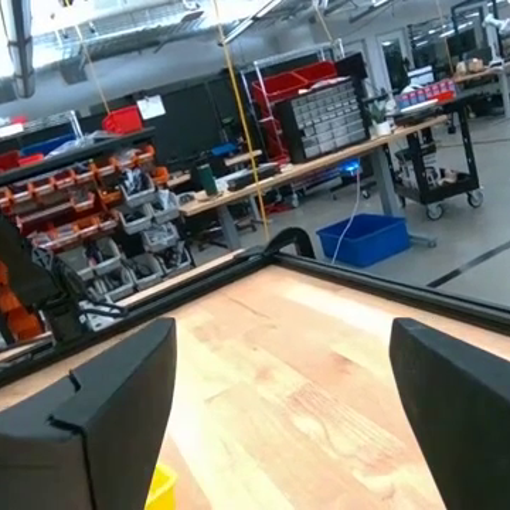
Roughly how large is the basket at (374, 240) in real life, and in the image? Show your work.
Real size: about 53.9 cm
Edges: (324, 255), (404, 224)
Size in pixels = sqrt((404 - 324)^2 + (255 - 224)^2) = 86 px
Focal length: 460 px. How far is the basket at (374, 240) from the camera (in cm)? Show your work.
Distance = focal length * real size / size in pixels = 460 * 53.9 / 86 = 288.3 cm
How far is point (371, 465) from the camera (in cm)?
32.5
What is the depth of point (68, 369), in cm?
65.7
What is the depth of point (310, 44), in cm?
484.6
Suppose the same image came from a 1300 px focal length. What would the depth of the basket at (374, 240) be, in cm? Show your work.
Distance = focal length * real size / size in pixels = 1300 * 53.9 / 86 = 814.8 cm
